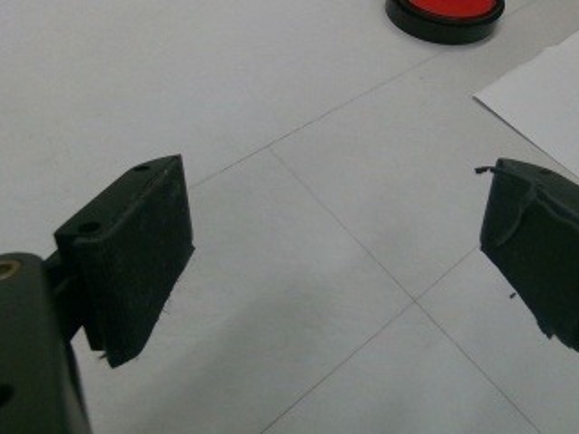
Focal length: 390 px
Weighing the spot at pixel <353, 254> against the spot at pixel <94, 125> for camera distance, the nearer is the spot at pixel <353, 254>.
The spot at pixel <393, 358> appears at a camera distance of 0.129 m.
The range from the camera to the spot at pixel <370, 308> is 0.139 m.
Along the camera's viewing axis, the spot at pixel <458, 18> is 0.212 m out.
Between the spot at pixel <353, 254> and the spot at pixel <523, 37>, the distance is 0.183 m.
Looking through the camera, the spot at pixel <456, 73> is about 0.207 m away.
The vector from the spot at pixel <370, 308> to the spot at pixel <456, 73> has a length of 0.144 m.
